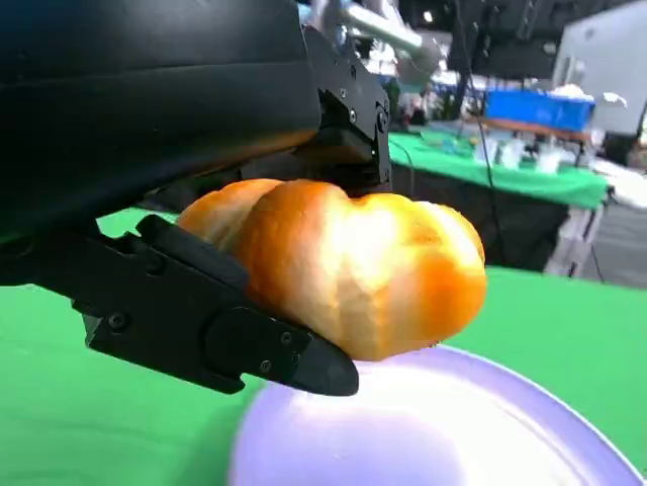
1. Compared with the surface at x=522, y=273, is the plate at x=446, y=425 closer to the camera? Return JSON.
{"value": true}
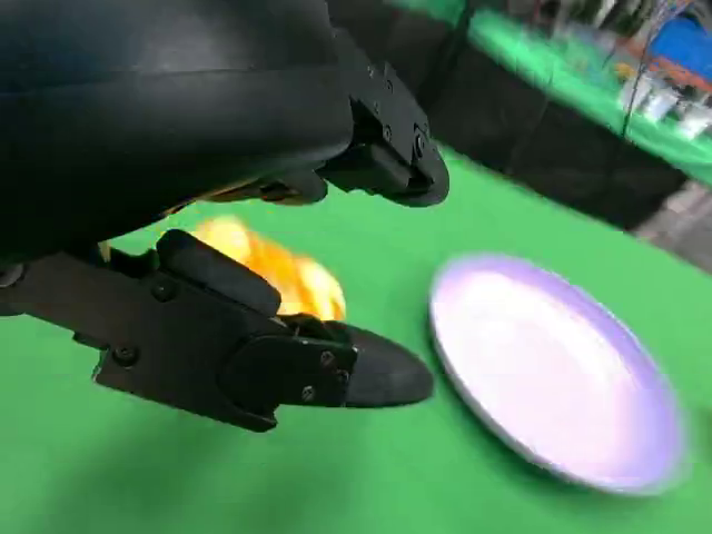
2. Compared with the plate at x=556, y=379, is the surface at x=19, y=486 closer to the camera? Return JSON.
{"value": true}
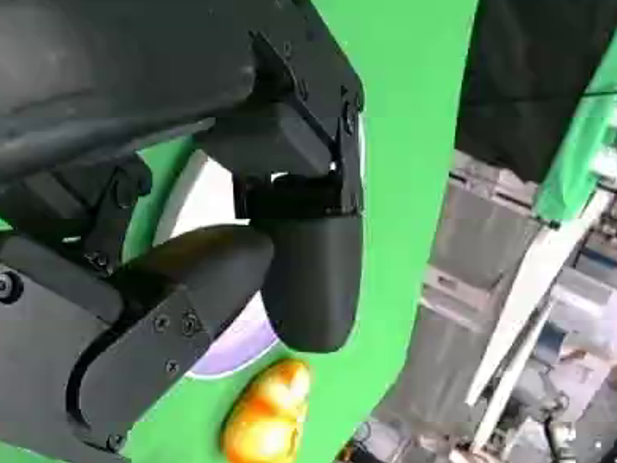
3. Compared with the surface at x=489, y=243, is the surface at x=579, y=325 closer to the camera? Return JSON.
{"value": false}
